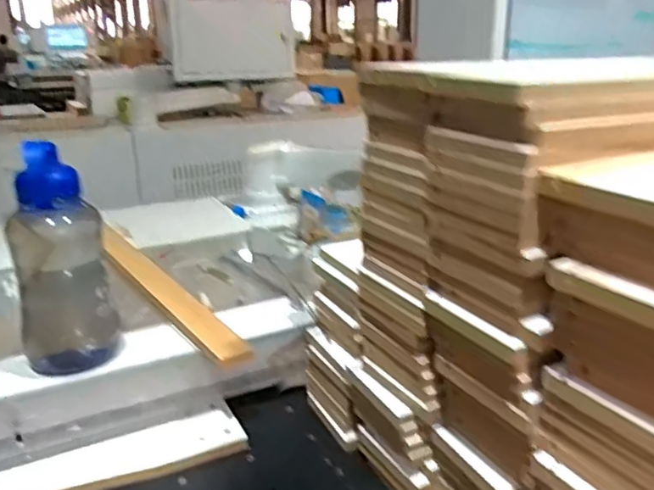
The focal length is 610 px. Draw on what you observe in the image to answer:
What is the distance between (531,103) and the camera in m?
0.427

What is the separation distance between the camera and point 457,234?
51.6 centimetres

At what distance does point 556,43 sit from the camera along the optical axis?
101.5cm

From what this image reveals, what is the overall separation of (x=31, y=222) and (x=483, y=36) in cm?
70.1

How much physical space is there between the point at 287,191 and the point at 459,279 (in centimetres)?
91.1

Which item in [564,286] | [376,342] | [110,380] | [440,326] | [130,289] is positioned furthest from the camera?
[130,289]

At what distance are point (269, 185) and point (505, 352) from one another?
941 mm

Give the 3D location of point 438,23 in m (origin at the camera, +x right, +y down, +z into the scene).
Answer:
(0.193, -0.384, 1.055)

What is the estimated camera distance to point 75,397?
75.6 cm

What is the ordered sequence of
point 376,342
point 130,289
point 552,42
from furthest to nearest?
point 552,42, point 130,289, point 376,342

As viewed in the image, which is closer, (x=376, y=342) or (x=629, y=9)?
(x=376, y=342)

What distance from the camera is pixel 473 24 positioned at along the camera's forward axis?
0.971m

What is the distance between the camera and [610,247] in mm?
399

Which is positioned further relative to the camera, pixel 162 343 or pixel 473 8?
pixel 473 8

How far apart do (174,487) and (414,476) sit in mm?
280

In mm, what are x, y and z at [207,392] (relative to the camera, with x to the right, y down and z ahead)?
(-156, 194, 815)

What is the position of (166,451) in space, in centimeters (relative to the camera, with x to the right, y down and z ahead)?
(-19.7, 25.4, 76.7)

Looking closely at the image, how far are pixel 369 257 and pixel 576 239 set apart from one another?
27.0 cm

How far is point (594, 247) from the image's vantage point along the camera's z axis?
0.412 metres

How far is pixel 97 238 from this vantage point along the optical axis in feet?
2.496

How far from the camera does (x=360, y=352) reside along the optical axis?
727mm

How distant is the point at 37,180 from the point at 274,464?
1.393ft

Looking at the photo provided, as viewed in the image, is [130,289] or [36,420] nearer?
[36,420]
